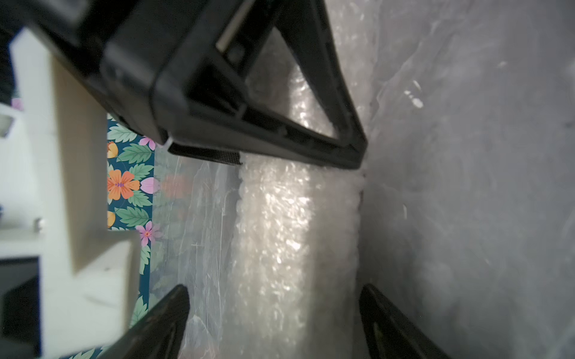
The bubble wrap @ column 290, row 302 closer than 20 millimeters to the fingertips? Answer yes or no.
yes

